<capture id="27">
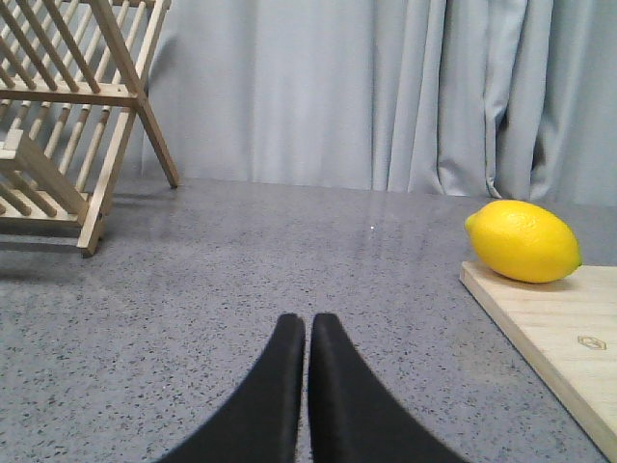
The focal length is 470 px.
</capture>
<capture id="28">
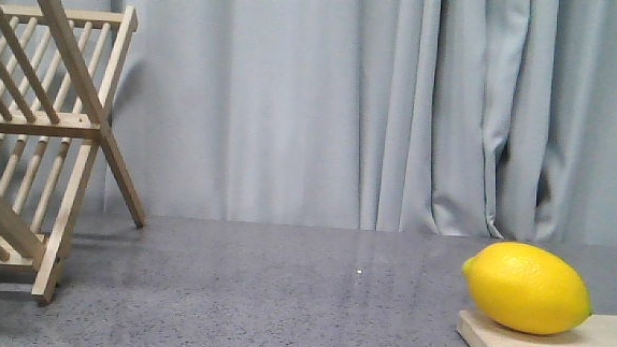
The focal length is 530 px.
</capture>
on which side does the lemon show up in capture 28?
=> Right.
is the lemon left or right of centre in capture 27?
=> Right.
